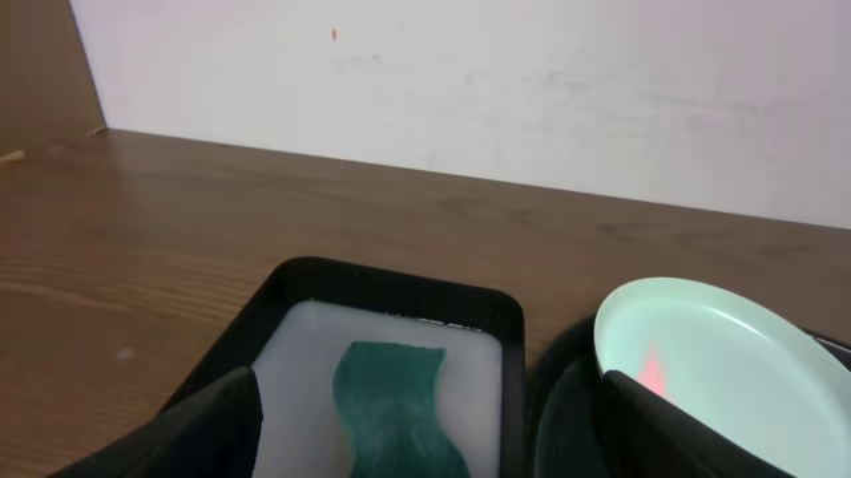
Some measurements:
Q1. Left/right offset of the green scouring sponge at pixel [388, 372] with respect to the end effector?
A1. Left 2.4 cm

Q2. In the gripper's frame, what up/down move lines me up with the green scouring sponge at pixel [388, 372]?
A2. Down 11.7 cm

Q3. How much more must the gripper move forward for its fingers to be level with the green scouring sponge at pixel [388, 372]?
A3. 13.1 cm

